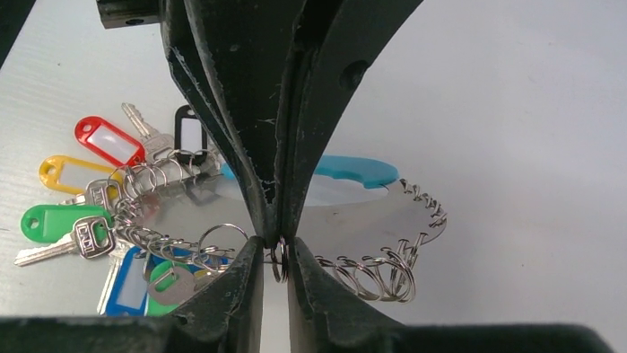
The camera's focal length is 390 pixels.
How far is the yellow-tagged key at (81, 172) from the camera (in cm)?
25.2
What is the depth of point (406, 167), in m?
0.312
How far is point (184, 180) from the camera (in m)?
0.252
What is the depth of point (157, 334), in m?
0.034
